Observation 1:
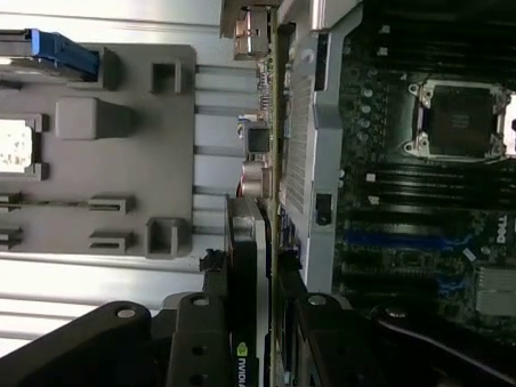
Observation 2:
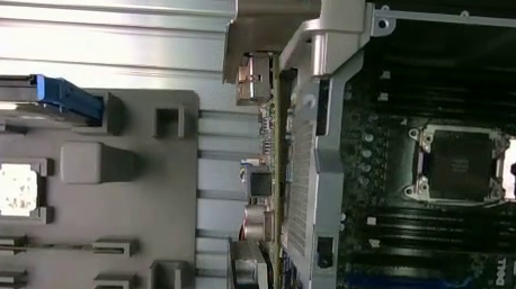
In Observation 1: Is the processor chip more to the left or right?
Left
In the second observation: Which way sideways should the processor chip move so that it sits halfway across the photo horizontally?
Right
